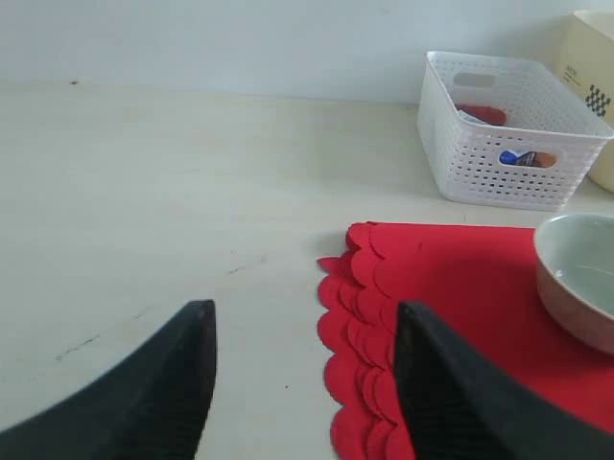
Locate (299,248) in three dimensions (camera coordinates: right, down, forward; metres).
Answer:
(-0.005, 0.034, 0.407)

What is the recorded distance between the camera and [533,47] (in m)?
0.631

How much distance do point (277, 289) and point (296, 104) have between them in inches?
13.79

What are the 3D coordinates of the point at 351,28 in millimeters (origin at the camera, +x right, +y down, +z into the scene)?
(60, -234, 613)

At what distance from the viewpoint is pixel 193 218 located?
0.429 meters

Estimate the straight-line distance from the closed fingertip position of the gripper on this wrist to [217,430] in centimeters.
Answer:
18.9

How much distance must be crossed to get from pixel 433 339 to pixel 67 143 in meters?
0.520

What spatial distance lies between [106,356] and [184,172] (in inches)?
8.86

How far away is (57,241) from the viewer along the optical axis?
0.392 metres

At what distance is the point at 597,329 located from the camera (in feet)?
1.014

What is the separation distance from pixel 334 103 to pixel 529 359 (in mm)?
433

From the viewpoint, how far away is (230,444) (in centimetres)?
26.8

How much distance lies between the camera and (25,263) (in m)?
0.369

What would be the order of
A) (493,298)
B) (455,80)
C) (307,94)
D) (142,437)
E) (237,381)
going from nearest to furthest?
(142,437) < (237,381) < (493,298) < (455,80) < (307,94)

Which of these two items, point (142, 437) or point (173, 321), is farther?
point (173, 321)

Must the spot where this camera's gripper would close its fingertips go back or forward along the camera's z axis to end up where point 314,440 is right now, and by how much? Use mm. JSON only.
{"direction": "forward", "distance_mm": 154}

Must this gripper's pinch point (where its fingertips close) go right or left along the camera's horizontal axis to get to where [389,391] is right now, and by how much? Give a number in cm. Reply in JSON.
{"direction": "right", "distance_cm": 5.1}

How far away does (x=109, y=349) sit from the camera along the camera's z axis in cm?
31.2

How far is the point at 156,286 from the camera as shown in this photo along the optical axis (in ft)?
1.179

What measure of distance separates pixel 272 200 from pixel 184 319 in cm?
36.1

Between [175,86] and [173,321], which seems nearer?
[173,321]

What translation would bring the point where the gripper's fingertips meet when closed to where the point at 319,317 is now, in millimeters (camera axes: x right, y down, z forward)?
(9, 48, 227)

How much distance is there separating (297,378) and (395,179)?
0.271 meters

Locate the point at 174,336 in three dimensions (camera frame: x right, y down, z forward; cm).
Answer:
(-2.6, 2.5, 9.4)

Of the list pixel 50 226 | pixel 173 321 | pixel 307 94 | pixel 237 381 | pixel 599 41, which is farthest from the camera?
pixel 307 94

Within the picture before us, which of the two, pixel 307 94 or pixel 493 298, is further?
pixel 307 94

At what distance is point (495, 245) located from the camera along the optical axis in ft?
1.364
